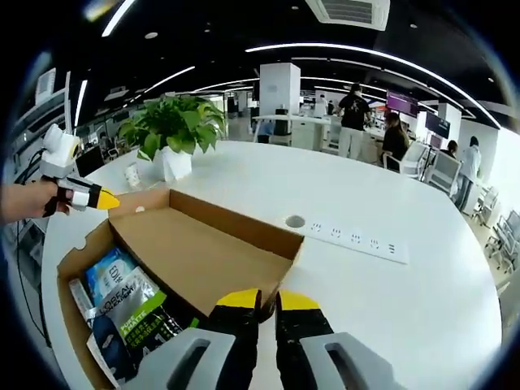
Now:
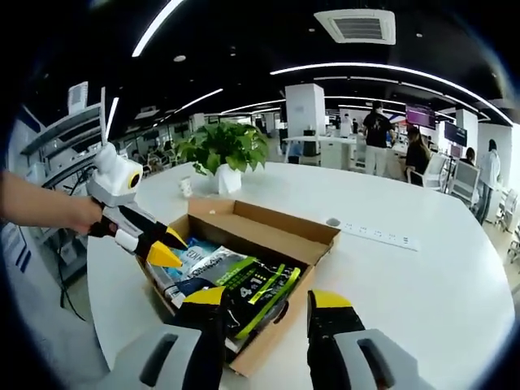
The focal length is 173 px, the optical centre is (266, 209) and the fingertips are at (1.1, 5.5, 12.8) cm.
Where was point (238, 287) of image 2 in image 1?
[141, 345]
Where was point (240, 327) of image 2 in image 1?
out of view
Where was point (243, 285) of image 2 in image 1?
[146, 344]
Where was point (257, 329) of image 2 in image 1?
out of view
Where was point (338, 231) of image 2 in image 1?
[302, 238]
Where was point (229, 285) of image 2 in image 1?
[131, 340]
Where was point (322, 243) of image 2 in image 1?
[281, 256]
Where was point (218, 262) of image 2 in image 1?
[129, 296]
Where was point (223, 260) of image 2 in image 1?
[133, 293]
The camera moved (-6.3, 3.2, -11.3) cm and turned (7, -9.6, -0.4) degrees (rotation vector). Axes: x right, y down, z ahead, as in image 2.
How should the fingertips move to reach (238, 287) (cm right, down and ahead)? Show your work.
In image 1: (141, 345)
Lens distortion: too large to triangulate
Depth ≈ 19.8 cm
Right of the camera ≈ -3.5 cm
Down from the camera ≈ 9.8 cm
From the fingertips = (right, down, depth) - fingertips = (-3.5, 9.8, 19.8) - (1.1, 5.5, 12.8) = (-4.6, 4.3, 7.0) cm
Is that point where the fingertips would close? no
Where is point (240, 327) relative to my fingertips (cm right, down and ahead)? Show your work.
In image 1: out of view, so can't triangulate
Depth ≈ 14.6 cm
Right of the camera ≈ -2.7 cm
Down from the camera ≈ 12.1 cm
From the fingertips = (right, down, depth) - fingertips = (-2.7, 12.1, 14.6) - (1.1, 5.5, 12.8) = (-3.8, 6.6, 1.8) cm
Is that point where the fingertips would close? no
